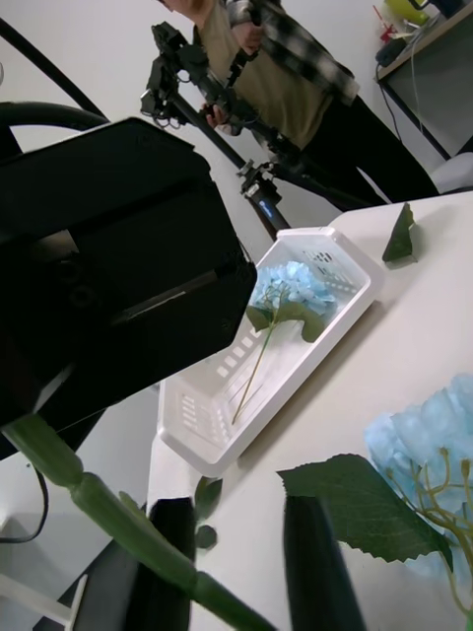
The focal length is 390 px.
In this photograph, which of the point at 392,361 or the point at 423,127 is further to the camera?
the point at 423,127

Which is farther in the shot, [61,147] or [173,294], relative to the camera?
[173,294]

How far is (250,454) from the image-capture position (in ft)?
1.778

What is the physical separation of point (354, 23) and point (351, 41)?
8.7 centimetres

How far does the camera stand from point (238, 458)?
0.559 metres

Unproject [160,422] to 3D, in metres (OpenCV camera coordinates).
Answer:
(-0.101, 0.149, 0.547)

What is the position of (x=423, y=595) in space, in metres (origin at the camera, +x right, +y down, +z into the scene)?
(0.126, 0.183, 0.252)

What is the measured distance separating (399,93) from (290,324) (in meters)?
2.103

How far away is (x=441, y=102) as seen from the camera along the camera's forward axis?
2.191m

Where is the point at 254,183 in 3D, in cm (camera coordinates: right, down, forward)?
(7.1, -40.9, 118.9)

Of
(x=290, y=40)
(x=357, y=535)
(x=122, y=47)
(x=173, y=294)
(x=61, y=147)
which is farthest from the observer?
(x=122, y=47)

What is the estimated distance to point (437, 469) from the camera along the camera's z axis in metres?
0.214

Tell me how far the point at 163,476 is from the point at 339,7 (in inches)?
95.18

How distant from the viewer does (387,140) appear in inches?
61.35

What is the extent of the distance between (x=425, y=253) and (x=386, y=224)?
0.582ft

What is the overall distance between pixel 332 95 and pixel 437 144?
47.78 inches

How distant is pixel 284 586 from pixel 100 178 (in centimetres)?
38.4

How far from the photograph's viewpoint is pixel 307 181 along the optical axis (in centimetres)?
116.9

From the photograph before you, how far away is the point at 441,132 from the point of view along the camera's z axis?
2.251 m

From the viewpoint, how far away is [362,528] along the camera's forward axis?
0.689ft

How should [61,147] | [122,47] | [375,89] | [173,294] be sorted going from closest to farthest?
[61,147], [173,294], [122,47], [375,89]

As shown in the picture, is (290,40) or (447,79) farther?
(447,79)

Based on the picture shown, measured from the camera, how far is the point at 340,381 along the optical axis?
1.586ft
